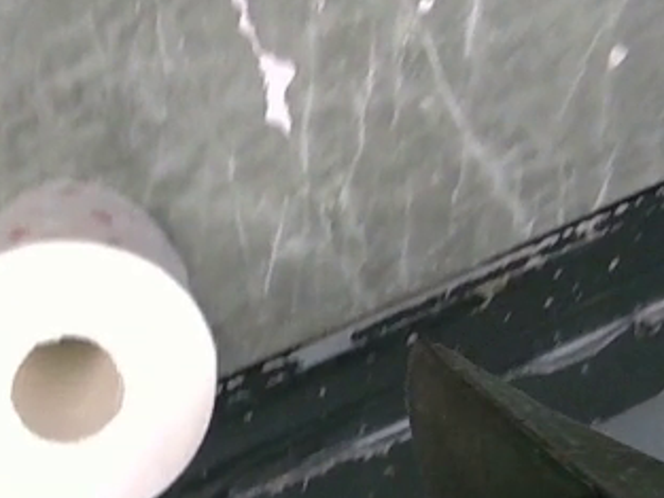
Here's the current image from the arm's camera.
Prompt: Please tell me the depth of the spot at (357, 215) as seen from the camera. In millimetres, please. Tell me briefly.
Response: The spot at (357, 215) has a depth from the camera of 420 mm.

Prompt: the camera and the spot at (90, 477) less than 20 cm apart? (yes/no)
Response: No.

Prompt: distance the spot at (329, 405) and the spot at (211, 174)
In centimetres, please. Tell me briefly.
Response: From the spot at (329, 405) to the spot at (211, 174) it is 13.8 cm.

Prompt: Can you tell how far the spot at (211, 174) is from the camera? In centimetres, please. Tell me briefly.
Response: The camera sees the spot at (211, 174) at a depth of 39.3 cm.

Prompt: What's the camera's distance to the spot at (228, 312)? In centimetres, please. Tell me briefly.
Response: The spot at (228, 312) is at a depth of 41.1 cm.

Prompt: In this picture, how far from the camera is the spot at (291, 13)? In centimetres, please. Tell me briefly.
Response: The depth of the spot at (291, 13) is 38.7 cm.

